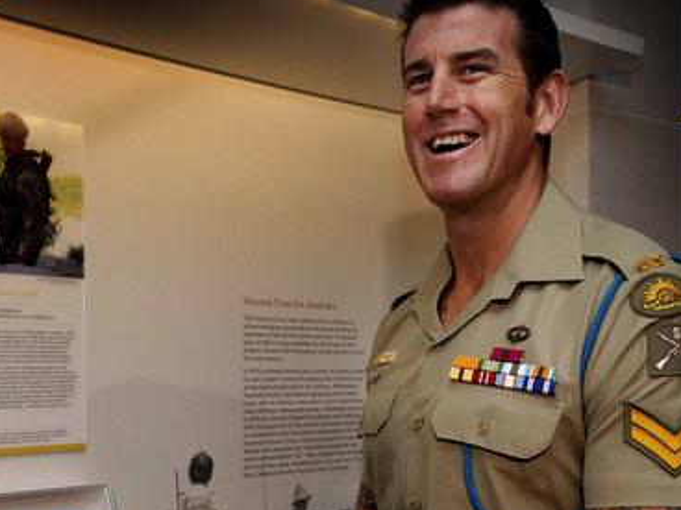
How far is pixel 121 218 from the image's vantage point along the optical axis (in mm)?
2055

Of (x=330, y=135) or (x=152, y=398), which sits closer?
(x=152, y=398)

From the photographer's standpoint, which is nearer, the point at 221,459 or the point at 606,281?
the point at 606,281

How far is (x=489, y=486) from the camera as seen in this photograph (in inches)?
57.6

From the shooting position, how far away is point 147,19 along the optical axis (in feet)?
6.27

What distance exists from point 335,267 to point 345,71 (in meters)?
0.50

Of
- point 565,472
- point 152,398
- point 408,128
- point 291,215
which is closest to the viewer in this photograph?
point 565,472

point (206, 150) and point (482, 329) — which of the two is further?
point (206, 150)

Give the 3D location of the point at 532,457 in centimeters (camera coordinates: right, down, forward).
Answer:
(27, 29, 143)

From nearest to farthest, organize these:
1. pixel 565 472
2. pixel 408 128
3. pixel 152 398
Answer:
pixel 565 472
pixel 408 128
pixel 152 398

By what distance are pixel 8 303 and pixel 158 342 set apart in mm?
374

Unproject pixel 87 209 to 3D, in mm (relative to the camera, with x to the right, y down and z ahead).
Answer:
(-520, -94, 1993)

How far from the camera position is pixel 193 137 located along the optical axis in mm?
2229

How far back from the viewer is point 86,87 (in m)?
2.02

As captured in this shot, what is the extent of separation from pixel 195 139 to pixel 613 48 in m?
0.98

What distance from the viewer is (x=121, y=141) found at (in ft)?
6.79

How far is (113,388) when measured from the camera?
6.55 ft

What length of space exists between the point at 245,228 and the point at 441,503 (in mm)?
1001

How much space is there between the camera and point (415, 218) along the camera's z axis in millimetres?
2766

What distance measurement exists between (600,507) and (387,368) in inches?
20.7

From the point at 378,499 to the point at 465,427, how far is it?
0.98 ft

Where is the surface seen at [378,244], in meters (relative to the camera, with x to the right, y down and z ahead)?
(0.10, -0.03, 2.65)

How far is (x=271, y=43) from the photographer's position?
6.89 ft
